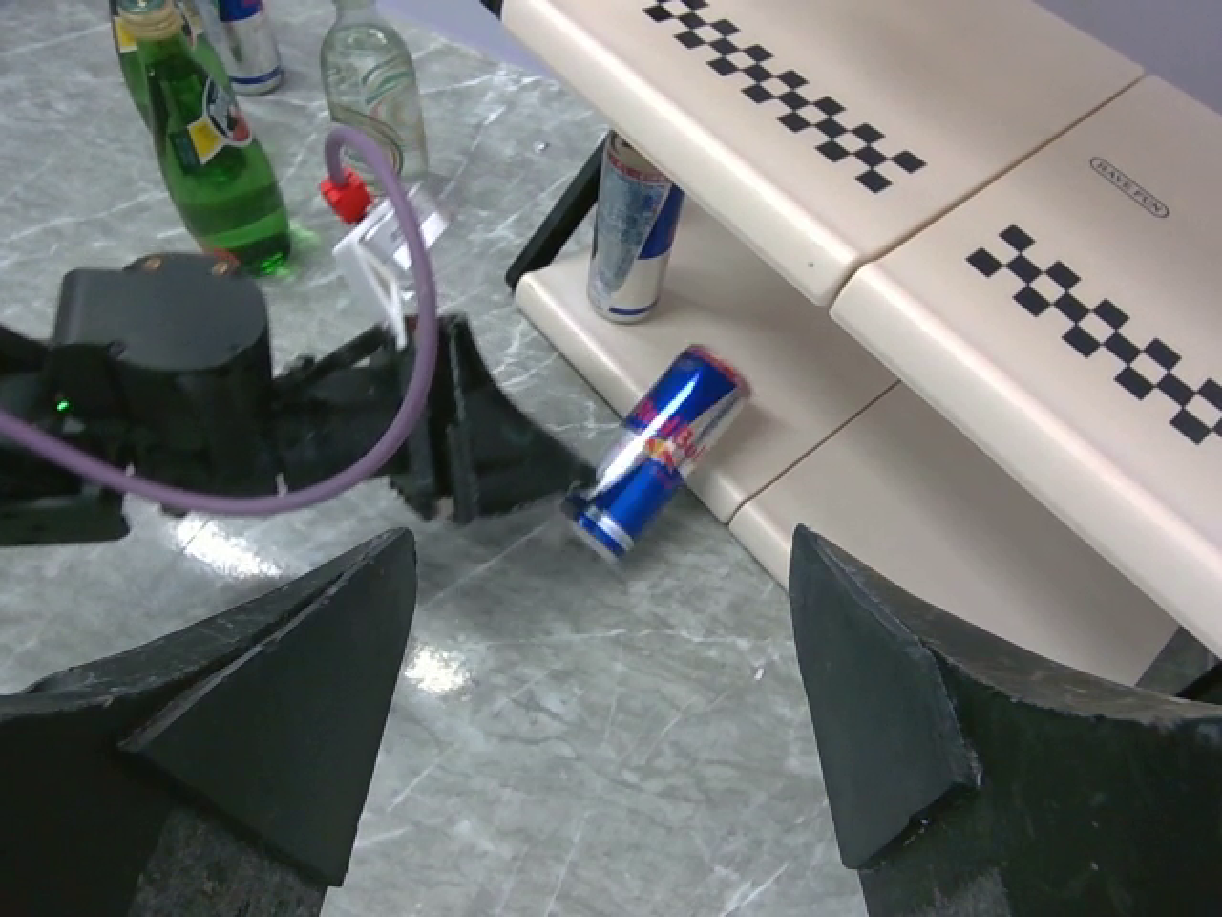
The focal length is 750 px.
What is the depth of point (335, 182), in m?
0.352
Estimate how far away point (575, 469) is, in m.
0.401
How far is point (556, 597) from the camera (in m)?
0.455
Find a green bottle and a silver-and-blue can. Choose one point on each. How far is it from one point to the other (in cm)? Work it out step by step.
Green bottle: at (214, 163), depth ≈ 46.9 cm
Silver-and-blue can: at (249, 52), depth ≈ 62.9 cm
Difference in the image plane ≈ 16.8 cm
Depth difference = 62.9 - 46.9 = 16.0 cm
Distance = √(difference in the image plane² + depth difference²) = √(16.8² + 16.0²) = 23.2 cm
